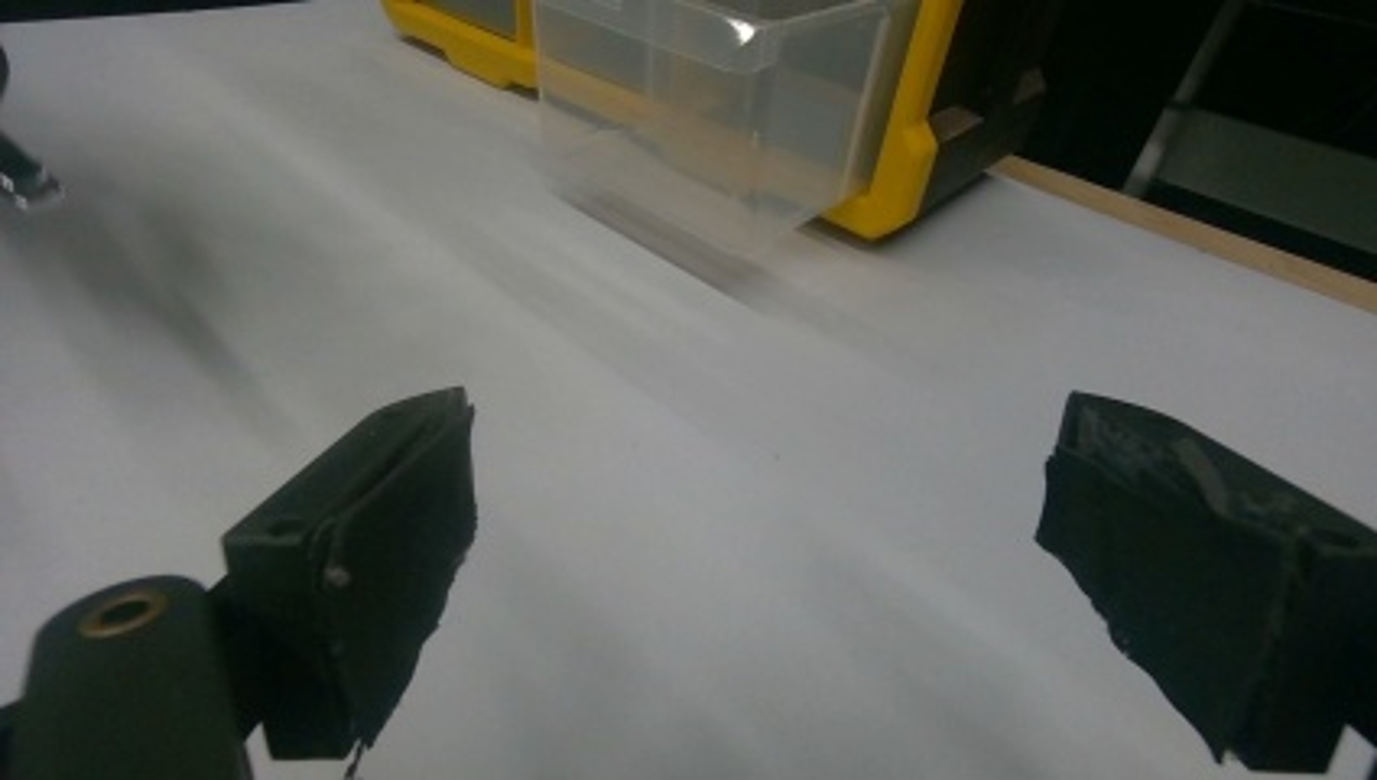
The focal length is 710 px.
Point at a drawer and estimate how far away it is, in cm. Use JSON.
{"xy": [716, 112], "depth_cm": 22.8}
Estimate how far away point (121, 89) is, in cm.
37.3
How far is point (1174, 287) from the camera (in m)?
0.32
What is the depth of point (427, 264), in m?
0.28
